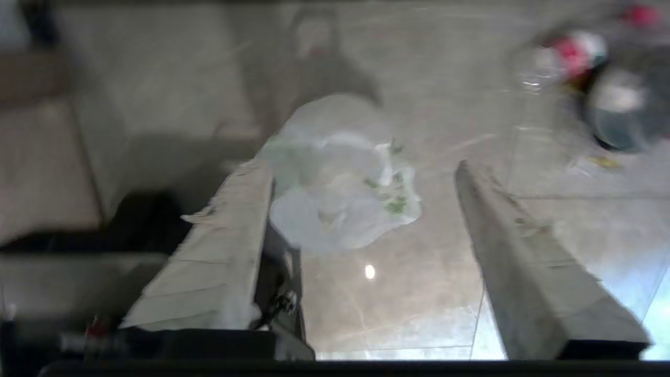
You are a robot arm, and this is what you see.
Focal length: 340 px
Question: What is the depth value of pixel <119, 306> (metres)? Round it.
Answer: About 0.48 metres.

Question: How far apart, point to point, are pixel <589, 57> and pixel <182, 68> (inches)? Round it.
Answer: Approximately 27 inches.

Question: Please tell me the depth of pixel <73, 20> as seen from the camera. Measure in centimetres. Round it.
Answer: 55 centimetres or so.

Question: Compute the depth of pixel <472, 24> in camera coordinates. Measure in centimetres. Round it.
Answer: Around 57 centimetres.

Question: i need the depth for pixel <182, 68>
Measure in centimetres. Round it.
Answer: About 58 centimetres.

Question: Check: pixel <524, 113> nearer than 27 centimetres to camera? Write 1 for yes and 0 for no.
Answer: 0

